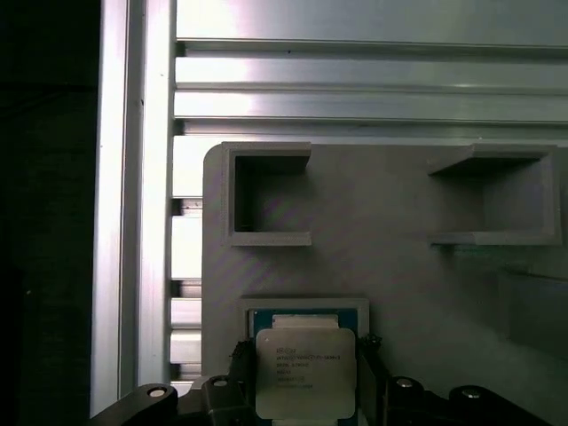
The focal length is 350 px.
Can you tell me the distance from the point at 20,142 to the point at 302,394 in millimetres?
1177

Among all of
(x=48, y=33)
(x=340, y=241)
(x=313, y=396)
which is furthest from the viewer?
(x=48, y=33)

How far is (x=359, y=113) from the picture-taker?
6.96 inches

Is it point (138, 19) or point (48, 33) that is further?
point (48, 33)

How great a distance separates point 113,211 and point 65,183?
99.2cm

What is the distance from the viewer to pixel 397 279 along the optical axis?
16.7 cm

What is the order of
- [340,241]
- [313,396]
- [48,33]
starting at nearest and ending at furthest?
[313,396]
[340,241]
[48,33]

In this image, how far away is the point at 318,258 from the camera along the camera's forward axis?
0.548 feet

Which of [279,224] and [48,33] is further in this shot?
[48,33]

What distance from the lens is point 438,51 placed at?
0.181m

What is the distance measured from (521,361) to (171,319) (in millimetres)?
170

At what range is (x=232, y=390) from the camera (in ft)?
0.347

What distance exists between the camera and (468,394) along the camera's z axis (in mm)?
104

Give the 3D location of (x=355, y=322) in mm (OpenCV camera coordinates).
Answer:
(32, 46, 153)

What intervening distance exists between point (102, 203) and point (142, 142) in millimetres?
36

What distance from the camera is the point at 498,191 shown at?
158mm

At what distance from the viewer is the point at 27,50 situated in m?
0.996

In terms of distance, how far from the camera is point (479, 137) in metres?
0.180

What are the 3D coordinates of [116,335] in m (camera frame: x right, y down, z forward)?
(-0.080, 0.057, 0.168)

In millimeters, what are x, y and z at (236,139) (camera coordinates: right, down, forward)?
(-23, -39, 177)

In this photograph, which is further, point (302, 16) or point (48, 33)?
point (48, 33)

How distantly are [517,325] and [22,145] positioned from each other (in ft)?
4.017

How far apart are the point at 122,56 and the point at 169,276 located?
0.112m
